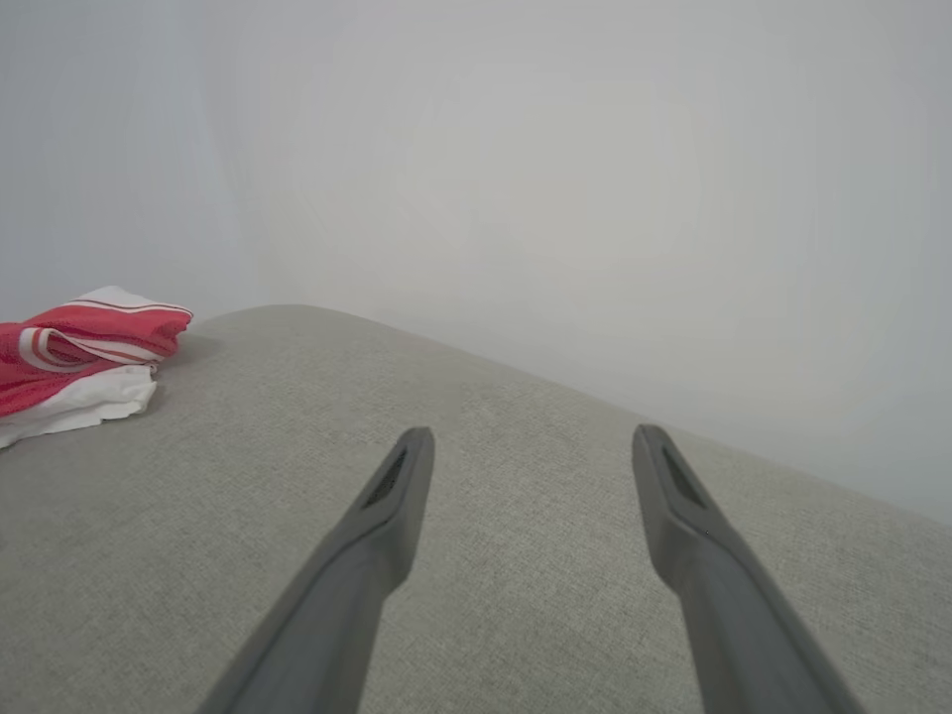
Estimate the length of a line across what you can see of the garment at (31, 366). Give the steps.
Physical size ≈ 8.0 cm
Opposite edges: (19, 322), (51, 433)
Size in the image = √((51 − 19)² + (433 − 322)²) = 116 px
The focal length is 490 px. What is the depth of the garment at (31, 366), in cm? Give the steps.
Depth = focal length × physical size / size in the image = 490 × 8.0 / 116 = 33.8 cm
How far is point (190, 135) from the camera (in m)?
0.794
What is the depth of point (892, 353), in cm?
39.2
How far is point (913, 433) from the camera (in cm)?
40.9
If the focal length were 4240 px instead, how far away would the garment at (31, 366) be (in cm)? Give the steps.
Depth = focal length × physical size / size in the image = 4240 × 8.0 / 116 = 292.4 cm
